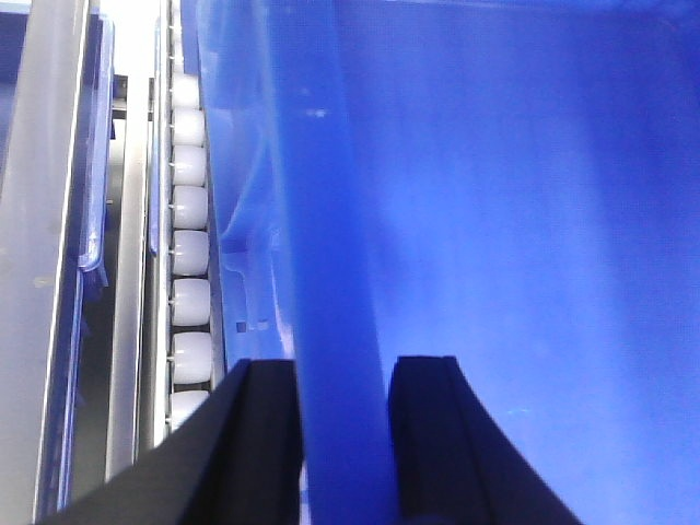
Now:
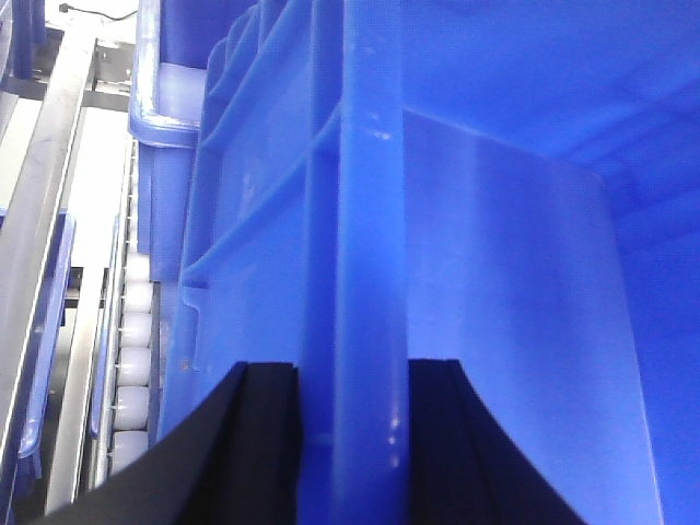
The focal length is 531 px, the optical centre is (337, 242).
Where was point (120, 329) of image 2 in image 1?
[172, 164]
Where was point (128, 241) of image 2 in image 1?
[172, 56]
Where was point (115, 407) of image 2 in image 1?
[172, 250]
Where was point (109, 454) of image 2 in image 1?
[169, 299]
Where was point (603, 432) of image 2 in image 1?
out of view
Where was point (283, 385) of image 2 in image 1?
on the gripper
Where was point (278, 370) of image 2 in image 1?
on the gripper
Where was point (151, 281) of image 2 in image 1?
[201, 108]
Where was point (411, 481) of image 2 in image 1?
on the gripper
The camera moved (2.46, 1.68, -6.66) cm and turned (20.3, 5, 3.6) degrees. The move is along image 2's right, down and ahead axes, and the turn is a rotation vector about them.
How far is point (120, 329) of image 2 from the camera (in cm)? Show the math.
In image 1: (172, 164)
Lens distortion: small
With the camera's turn undone = (172, 164) rotated by (-20.3, -5, -3.6) degrees = (118, 368)
Parallax in y = 368 - 329 = 39 px
Pixels from centre = 368 - 242 = 126 px
Depth = (focal length × move down - pixels from centre × move ahead) / parallax = (531 × 1.68 - 126 × (-6.66)) / 39 = (892.08 - (-839.16)) / 39 = 1731.24 / 39 = 44.4 cm
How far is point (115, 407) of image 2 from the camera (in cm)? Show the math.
In image 1: (172, 250)
Lens distortion: small
With the camera's turn undone = (172, 250) rotated by (-20.3, -5, -3.6) degrees = (111, 465)
Parallax in y = 465 - 407 = 58 px
Pixels from centre = 465 - 242 = 223 px
Depth = (focal length × move down - pixels from centre × move ahead) / parallax = (531 × 1.68 - 223 × (-6.66)) / 58 = (892.08 - (-1485.18)) / 58 = 2377.26 / 58 = 41.0 cm
